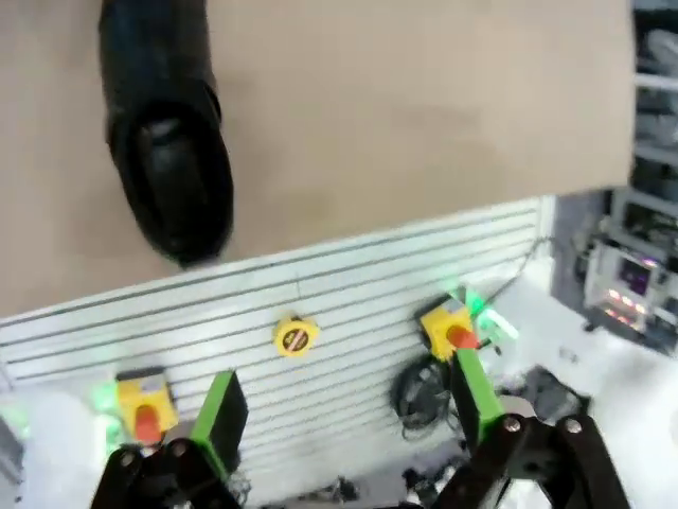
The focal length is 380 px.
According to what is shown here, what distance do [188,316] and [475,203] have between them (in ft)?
1.316

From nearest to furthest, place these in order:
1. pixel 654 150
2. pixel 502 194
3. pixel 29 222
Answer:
pixel 29 222 → pixel 502 194 → pixel 654 150

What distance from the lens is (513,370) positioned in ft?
2.194

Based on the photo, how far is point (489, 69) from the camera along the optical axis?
376mm

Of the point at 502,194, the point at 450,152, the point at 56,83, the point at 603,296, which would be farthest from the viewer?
the point at 603,296

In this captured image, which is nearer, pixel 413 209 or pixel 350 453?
pixel 413 209

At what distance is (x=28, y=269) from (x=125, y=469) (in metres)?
0.290

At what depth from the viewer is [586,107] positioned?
18.03 inches

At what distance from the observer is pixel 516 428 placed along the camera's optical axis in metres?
0.092

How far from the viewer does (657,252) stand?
193.5 cm

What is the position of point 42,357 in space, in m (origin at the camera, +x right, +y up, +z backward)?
(-0.430, -0.140, -0.429)

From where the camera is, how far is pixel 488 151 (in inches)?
16.33

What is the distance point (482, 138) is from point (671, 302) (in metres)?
2.659

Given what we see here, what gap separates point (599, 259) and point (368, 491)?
228.5 centimetres

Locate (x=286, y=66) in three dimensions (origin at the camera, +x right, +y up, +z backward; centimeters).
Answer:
(-4.5, 16.7, -30.0)

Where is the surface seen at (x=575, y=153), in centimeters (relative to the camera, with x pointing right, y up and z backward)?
(34.8, 15.9, -47.9)

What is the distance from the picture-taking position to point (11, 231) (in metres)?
0.250

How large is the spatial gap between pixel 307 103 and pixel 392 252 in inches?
12.37

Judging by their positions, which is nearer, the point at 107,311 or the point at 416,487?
the point at 107,311

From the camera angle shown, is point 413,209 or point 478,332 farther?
point 478,332

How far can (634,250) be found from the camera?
6.948ft

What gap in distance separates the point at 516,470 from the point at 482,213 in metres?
0.587

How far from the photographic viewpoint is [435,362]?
0.680 metres
